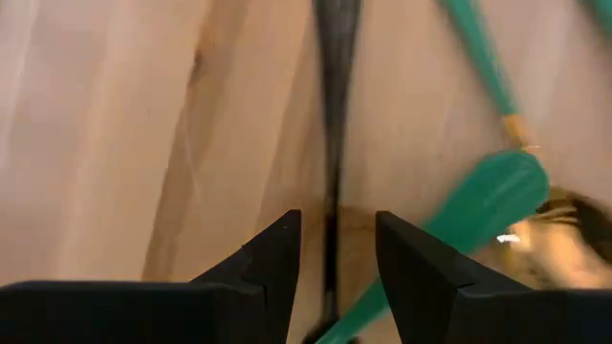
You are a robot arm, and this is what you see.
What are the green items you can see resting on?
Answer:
The green items are resting on a wooden surface.
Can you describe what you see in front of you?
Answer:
I see a close-up, blurry view of a wooden surface with a slim black item and some green and gold items on it, with my dark gripper fingers at the bottom edge.
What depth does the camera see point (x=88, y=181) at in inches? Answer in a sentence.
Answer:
Looking through the camera, point (x=88, y=181) is about 5.3 in away.
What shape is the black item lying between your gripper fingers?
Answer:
Long, thin and straight
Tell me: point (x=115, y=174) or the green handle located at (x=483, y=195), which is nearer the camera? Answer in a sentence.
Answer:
Comparing point (x=115, y=174) with the green handle located at (x=483, y=195), the nearer to the camera is the green handle located at (x=483, y=195).
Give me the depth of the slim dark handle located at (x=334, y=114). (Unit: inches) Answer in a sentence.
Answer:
The slim dark handle located at (x=334, y=114) is at a depth of 4.4 in.
